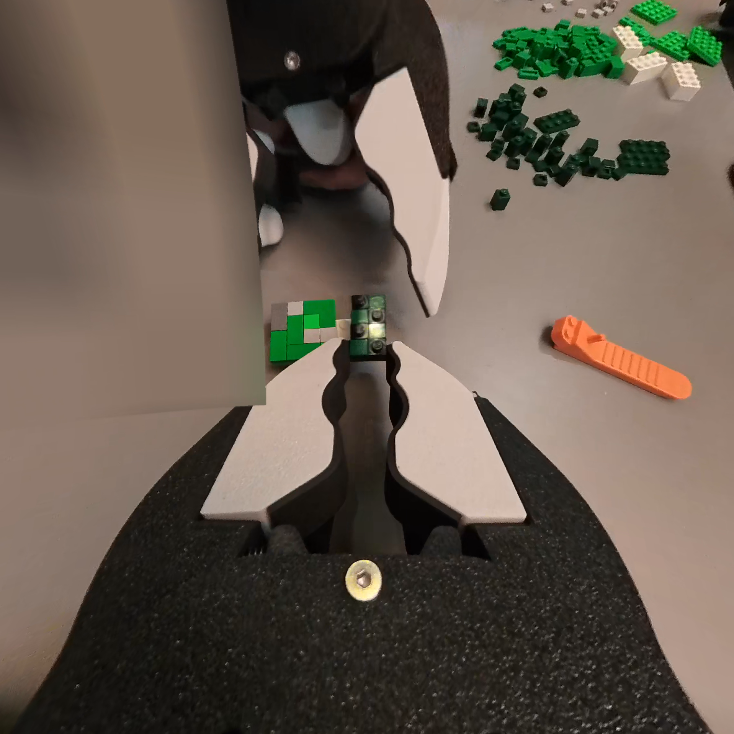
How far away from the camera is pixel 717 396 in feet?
0.536

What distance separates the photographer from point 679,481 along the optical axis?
0.147 m

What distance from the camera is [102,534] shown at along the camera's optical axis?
0.430ft

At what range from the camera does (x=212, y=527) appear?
0.198 ft

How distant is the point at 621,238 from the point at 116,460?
12.40 inches

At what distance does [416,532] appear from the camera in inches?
2.93

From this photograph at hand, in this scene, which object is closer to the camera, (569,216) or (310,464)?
(310,464)

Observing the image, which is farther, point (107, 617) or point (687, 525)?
point (687, 525)

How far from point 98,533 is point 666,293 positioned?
0.322m

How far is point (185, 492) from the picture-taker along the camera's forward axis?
0.218 ft

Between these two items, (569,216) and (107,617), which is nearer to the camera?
(107,617)

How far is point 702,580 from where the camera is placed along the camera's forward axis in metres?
0.132

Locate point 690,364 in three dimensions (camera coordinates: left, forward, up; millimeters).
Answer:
(-178, 170, 1)

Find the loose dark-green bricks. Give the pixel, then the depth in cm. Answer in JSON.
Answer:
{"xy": [555, 154], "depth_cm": 21.5}

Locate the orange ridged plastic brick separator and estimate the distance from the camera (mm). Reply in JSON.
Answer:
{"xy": [620, 359], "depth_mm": 162}

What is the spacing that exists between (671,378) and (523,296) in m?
0.084

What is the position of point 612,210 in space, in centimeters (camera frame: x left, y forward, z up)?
(-16.8, 21.1, 10.6)

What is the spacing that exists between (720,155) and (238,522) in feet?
1.289

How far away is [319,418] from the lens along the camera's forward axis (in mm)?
86
